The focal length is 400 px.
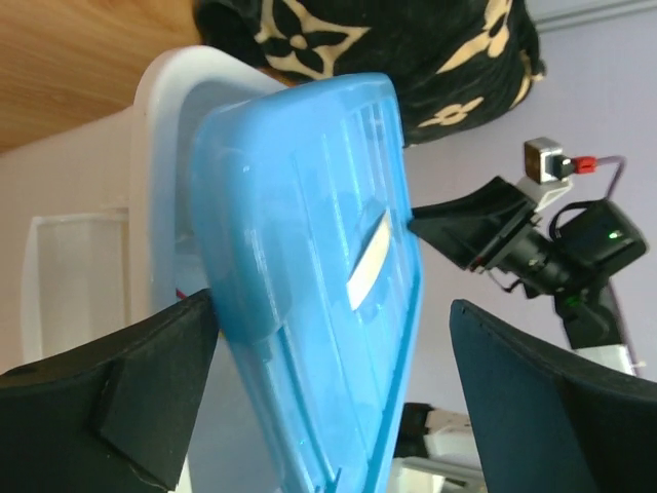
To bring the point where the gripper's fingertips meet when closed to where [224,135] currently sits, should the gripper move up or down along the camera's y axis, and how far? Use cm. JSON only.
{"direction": "up", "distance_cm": 5.7}

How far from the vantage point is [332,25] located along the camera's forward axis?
442mm

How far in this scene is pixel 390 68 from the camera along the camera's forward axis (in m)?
0.500

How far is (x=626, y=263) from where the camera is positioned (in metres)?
0.422

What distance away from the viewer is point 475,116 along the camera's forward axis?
756 millimetres

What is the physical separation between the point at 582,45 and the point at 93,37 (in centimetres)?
88.2

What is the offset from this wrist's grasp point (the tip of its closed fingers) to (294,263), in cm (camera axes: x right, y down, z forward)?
(-1.6, -1.3, 1.5)

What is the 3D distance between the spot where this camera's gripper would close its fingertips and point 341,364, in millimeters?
73

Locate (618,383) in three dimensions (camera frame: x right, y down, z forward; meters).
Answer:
(0.051, 0.024, 0.071)

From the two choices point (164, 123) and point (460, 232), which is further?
point (460, 232)

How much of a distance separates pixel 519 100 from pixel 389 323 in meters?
0.703

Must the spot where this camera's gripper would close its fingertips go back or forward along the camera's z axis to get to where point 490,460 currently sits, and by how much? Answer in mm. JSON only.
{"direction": "back", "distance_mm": 42}

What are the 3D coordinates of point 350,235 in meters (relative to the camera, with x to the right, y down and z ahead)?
(0.009, -0.009, 0.240)

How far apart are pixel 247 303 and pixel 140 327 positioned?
39 mm

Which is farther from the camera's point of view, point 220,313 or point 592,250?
point 592,250

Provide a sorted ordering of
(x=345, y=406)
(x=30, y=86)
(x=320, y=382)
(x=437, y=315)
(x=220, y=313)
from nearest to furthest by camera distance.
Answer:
(x=220, y=313), (x=320, y=382), (x=345, y=406), (x=30, y=86), (x=437, y=315)

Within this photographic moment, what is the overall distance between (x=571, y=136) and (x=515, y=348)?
0.900 metres

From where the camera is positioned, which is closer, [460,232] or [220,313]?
[220,313]

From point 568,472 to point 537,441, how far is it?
0.40 inches

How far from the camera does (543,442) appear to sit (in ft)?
0.262

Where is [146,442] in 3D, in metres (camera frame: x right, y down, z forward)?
(-0.045, 0.046, 0.094)

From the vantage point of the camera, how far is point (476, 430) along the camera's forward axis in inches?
4.60

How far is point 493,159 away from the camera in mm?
899

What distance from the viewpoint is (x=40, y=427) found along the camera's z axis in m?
0.061

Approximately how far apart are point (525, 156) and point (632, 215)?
0.530 m

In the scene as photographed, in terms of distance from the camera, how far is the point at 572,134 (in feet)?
2.711

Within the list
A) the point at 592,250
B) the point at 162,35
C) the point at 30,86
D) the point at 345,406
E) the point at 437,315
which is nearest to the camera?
the point at 345,406
